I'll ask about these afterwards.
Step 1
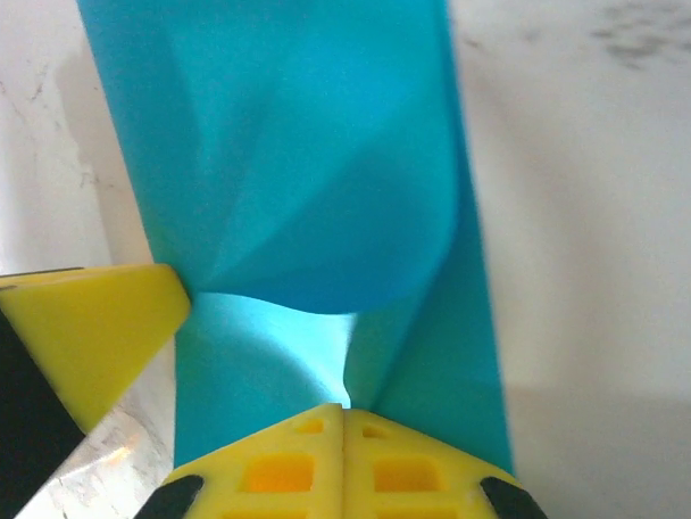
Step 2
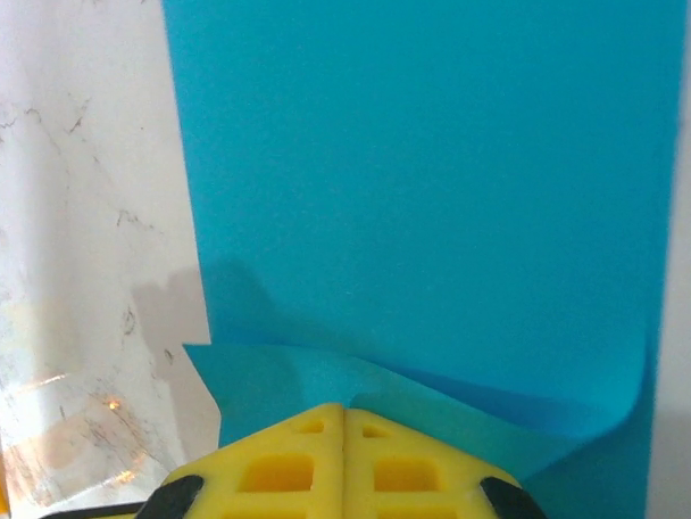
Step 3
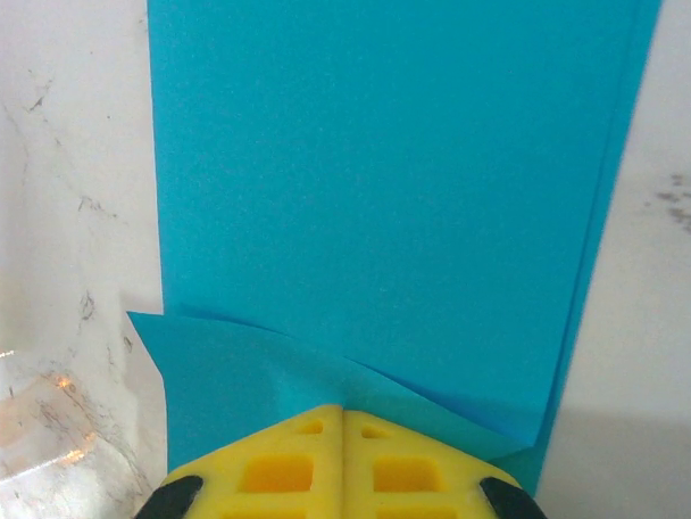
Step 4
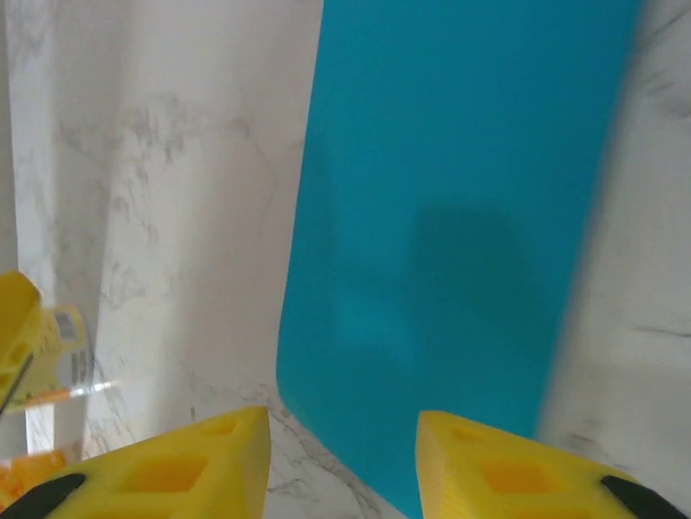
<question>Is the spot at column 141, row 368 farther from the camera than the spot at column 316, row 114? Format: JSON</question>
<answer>{"estimate": true}</answer>
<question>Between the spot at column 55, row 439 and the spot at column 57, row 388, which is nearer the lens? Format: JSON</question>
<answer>{"estimate": "spot at column 57, row 388"}</answer>
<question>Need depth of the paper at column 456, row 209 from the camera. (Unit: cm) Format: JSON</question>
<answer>{"estimate_cm": 12.5}</answer>
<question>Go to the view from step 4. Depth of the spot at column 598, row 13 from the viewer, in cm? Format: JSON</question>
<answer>{"estimate_cm": 9.9}</answer>
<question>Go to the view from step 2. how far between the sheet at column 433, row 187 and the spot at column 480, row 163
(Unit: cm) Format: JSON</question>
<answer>{"estimate_cm": 0.9}</answer>
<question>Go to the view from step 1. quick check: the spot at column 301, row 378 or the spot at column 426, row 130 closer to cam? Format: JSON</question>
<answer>{"estimate": "spot at column 426, row 130"}</answer>
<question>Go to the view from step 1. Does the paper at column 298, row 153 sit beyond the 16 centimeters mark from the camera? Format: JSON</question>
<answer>{"estimate": false}</answer>
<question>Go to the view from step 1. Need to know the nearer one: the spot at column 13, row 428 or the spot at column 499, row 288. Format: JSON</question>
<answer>{"estimate": "spot at column 499, row 288"}</answer>
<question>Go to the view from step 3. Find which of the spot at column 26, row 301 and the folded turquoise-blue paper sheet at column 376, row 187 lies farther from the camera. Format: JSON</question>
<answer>{"estimate": "spot at column 26, row 301"}</answer>
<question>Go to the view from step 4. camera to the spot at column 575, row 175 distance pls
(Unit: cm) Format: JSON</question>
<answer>{"estimate_cm": 10.4}</answer>
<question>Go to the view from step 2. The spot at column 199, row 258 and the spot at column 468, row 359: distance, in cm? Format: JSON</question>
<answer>{"estimate_cm": 7.7}</answer>
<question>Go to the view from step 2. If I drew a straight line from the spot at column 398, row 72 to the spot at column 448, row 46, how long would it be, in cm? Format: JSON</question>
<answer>{"estimate_cm": 0.9}</answer>
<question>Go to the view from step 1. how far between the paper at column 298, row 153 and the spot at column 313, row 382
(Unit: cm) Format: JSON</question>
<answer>{"estimate_cm": 4.9}</answer>
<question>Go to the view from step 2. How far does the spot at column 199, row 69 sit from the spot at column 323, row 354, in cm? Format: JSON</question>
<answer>{"estimate_cm": 7.2}</answer>
